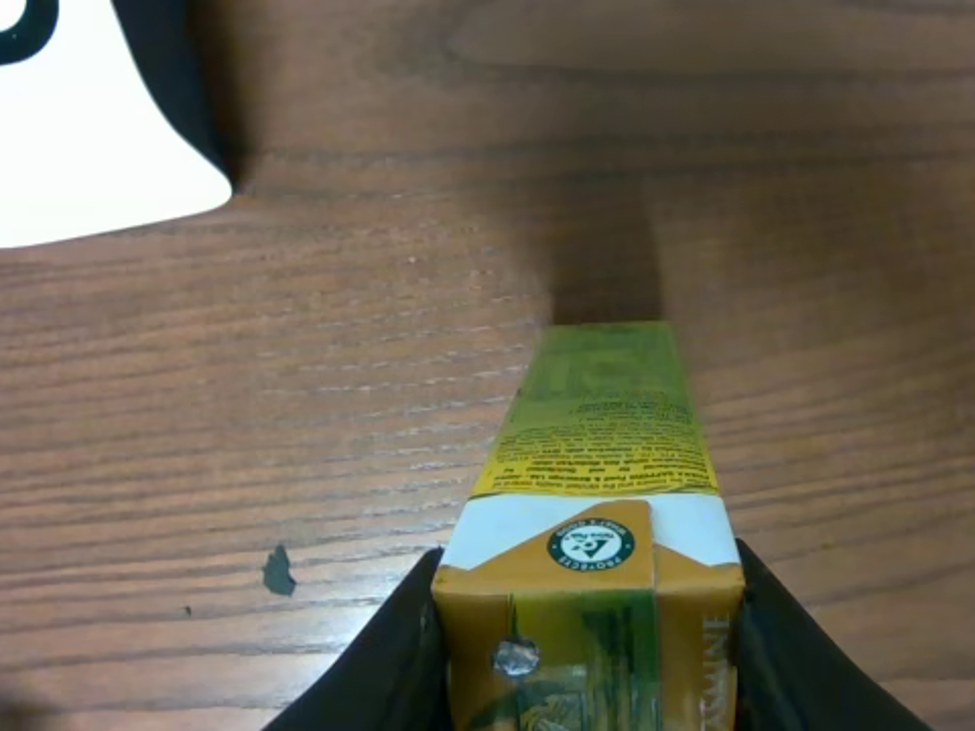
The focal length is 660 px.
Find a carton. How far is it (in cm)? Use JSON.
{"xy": [588, 587], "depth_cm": 6.8}
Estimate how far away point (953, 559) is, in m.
0.23
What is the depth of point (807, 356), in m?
0.22
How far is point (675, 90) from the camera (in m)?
0.22
